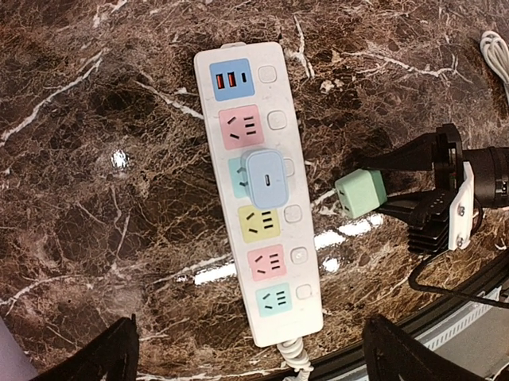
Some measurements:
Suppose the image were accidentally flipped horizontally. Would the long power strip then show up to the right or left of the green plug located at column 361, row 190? right
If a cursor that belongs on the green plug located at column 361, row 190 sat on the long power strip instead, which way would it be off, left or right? left
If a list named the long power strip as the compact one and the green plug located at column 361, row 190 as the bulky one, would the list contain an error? yes
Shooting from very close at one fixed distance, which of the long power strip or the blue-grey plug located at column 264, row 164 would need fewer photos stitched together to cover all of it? the blue-grey plug
